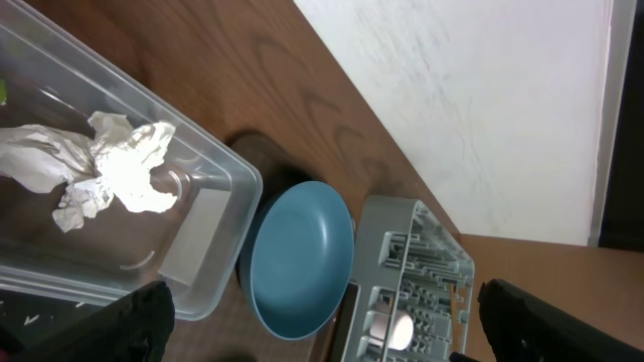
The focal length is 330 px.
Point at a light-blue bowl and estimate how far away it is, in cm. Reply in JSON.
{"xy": [296, 259], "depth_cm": 47.3}
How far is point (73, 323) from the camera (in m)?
0.265
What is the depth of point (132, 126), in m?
0.241
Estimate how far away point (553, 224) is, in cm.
88.6
